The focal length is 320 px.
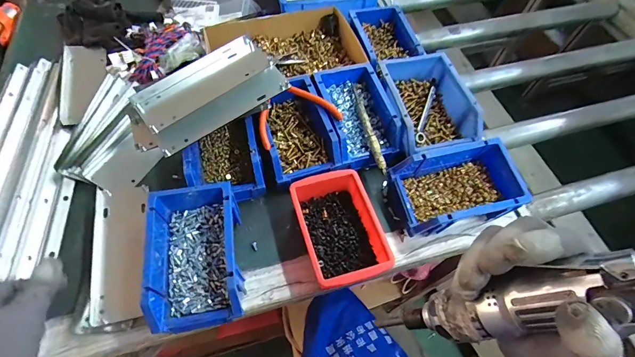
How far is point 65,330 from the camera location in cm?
37.8

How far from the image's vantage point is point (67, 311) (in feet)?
1.28

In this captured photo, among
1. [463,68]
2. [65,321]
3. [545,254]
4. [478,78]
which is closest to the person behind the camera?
[545,254]

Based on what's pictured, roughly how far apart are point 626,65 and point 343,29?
92.7 cm

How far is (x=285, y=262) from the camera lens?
436 millimetres

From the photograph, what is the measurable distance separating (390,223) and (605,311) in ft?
0.97

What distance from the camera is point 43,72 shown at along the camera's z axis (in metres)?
0.56

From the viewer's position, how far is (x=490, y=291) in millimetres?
232

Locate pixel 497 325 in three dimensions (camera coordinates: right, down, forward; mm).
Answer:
(128, 105, 228)

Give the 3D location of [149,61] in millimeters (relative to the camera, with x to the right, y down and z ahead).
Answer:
(-287, -200, 548)

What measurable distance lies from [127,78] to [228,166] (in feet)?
0.80

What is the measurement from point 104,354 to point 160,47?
46.9 centimetres

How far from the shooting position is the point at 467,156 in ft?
1.57

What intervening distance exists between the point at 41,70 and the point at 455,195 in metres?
0.72

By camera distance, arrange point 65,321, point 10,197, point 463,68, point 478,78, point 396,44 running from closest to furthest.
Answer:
point 65,321 → point 10,197 → point 396,44 → point 478,78 → point 463,68

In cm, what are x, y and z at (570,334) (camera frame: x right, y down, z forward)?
(14.4, 8.9, 18.3)

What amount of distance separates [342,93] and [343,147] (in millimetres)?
131

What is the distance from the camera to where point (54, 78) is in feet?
1.82

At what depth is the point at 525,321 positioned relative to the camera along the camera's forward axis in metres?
0.22

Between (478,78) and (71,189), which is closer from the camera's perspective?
(71,189)

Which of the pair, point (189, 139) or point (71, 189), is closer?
point (189, 139)

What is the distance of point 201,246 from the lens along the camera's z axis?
41.7cm
